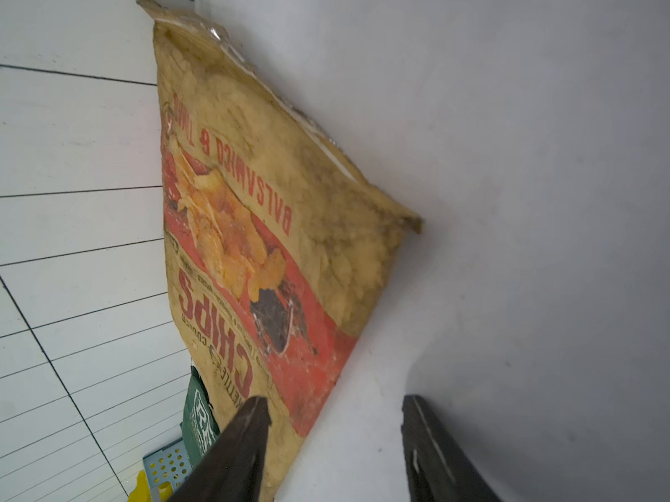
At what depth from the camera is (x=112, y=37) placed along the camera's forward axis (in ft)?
0.529

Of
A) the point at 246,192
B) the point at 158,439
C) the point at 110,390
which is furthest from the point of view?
the point at 158,439

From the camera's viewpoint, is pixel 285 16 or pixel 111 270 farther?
pixel 111 270

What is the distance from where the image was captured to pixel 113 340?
0.334 m

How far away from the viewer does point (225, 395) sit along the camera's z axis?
224mm

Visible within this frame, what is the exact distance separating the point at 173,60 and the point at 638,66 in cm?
18.5

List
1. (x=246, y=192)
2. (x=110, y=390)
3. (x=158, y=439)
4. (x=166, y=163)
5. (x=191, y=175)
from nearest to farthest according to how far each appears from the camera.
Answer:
(x=246, y=192), (x=191, y=175), (x=166, y=163), (x=110, y=390), (x=158, y=439)

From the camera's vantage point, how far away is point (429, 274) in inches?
3.10

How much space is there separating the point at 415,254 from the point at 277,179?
0.058 meters

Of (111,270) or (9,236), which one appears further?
(111,270)

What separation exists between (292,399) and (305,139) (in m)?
0.115

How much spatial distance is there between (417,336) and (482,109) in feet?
0.194

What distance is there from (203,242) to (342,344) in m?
0.130

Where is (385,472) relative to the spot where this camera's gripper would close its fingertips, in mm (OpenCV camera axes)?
(19, 32, 17)

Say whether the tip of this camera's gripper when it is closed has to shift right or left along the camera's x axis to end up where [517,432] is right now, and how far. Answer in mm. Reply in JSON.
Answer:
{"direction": "right", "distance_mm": 44}

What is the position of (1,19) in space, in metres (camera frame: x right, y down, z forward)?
(-0.163, -0.106, 0.137)

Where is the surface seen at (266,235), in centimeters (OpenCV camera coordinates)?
(-3.0, -0.6, 12.3)

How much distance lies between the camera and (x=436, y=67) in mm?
67

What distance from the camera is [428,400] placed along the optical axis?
3.47 inches

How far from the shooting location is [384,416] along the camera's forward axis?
10.6 centimetres

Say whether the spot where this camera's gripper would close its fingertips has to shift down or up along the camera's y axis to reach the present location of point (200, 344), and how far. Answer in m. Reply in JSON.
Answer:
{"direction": "down", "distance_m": 0.026}

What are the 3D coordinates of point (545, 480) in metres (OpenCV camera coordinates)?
(0.050, 0.050, 0.066)

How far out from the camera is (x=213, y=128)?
0.435ft

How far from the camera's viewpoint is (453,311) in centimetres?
7.5

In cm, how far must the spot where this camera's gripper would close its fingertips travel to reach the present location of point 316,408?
3.8

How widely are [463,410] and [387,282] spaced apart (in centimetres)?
3.9

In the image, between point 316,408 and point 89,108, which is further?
point 89,108
